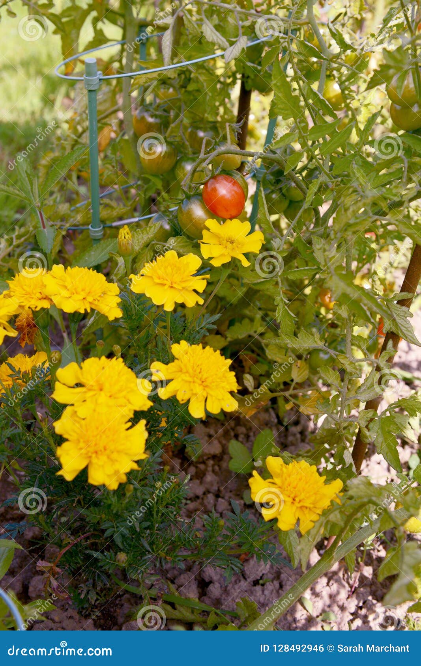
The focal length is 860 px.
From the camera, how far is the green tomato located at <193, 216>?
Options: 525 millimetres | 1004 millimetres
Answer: 1004 millimetres
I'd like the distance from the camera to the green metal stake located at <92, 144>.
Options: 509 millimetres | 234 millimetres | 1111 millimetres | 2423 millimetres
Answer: 1111 millimetres
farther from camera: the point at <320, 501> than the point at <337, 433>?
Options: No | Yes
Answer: No
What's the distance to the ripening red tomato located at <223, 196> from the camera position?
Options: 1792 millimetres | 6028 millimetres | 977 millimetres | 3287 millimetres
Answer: 977 millimetres
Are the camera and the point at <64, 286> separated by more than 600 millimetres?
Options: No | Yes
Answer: Yes
